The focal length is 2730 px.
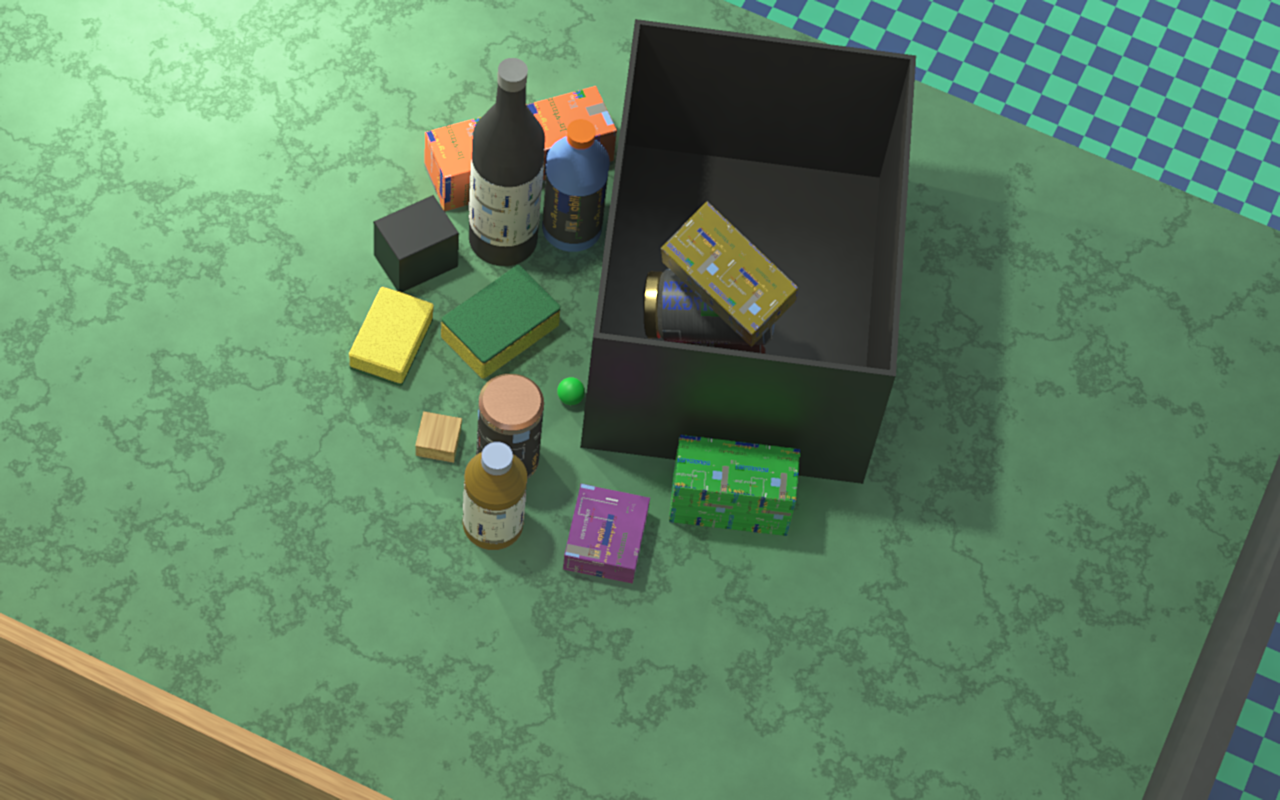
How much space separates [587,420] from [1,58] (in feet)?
2.675

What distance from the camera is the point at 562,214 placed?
2937 mm

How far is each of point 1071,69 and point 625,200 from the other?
1141 millimetres

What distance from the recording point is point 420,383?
2894 mm

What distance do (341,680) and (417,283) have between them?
0.473 meters

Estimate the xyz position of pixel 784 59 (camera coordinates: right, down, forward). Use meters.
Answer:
(0.154, -0.362, 2.908)

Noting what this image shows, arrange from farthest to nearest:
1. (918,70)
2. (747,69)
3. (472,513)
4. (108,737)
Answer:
(918,70) > (747,69) > (472,513) > (108,737)

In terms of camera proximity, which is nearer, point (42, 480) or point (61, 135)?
point (42, 480)

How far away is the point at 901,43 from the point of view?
3.941m

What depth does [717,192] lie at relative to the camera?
3.045 m

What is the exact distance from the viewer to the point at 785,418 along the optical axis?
9.101 feet

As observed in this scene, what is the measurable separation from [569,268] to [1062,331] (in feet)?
1.783

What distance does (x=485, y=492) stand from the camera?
2710 mm

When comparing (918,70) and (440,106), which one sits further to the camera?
(918,70)

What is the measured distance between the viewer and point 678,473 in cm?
277.3

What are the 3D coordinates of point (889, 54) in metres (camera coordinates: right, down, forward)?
(0.264, -0.365, 2.886)

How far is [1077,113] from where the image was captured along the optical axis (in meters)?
3.900

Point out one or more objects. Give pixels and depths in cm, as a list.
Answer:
- sponge (500, 321): 289.6 cm
- can (512, 417): 274.0 cm
